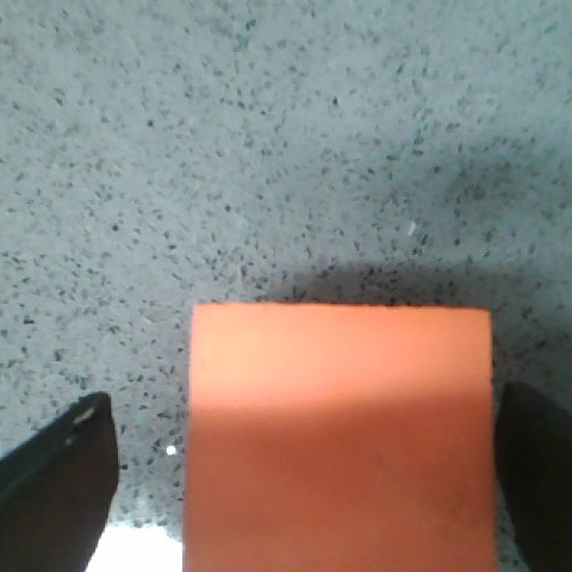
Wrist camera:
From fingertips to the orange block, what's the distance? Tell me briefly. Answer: 0.7 cm.
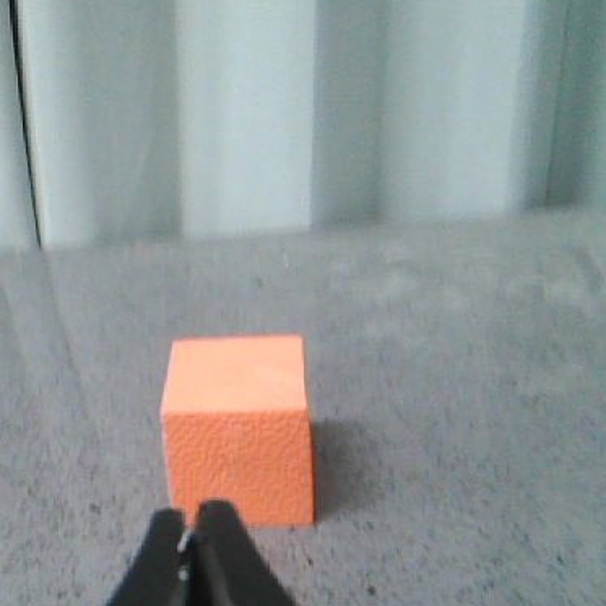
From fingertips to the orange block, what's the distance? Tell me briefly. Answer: 19.2 cm.
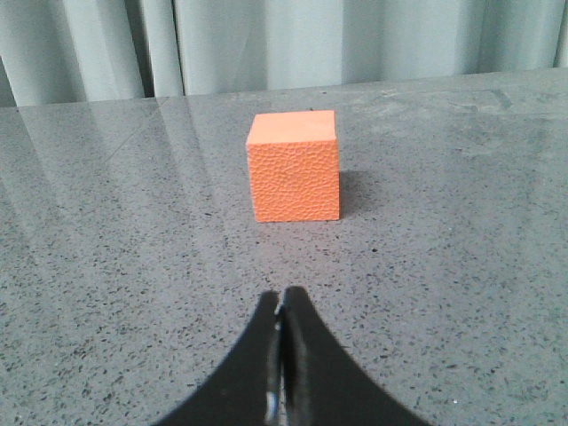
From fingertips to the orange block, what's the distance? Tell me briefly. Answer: 17.3 cm.
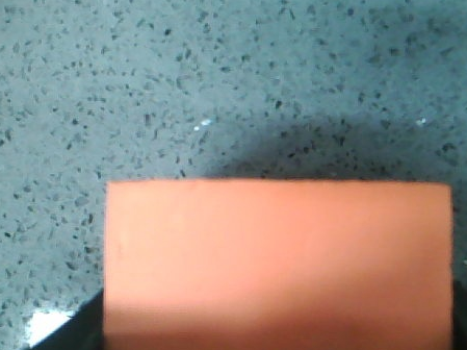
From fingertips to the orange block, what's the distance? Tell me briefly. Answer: 3.8 cm.
